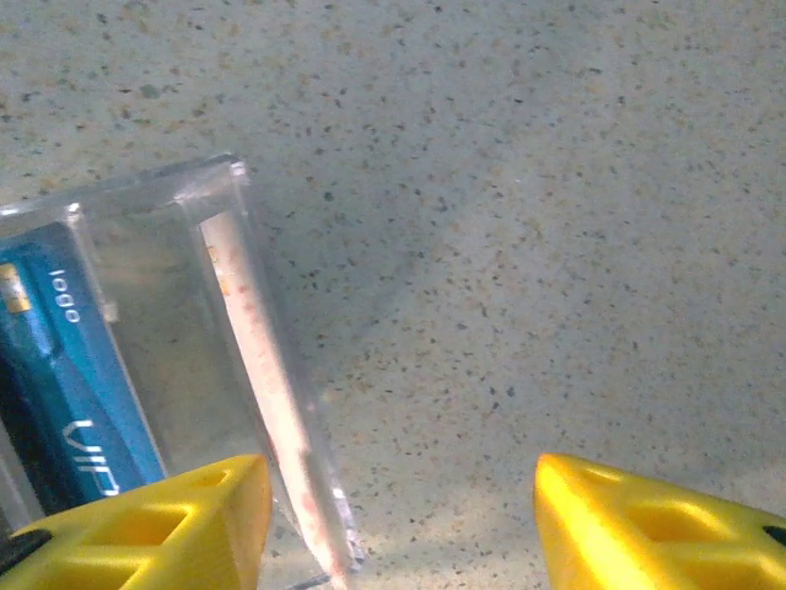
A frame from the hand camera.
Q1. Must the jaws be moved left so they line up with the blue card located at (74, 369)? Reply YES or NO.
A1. YES

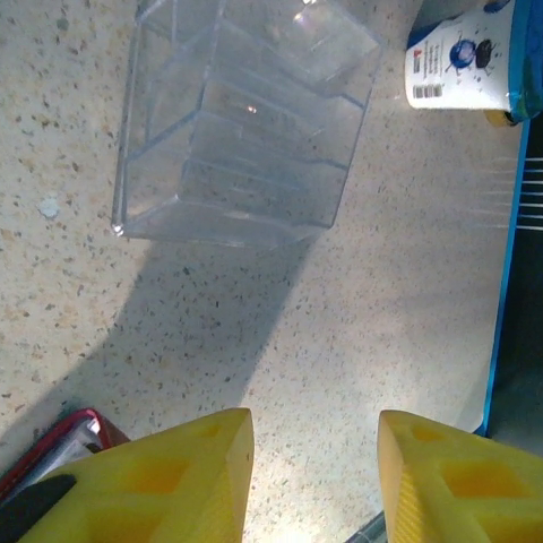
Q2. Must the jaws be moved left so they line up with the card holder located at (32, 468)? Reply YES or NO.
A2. YES

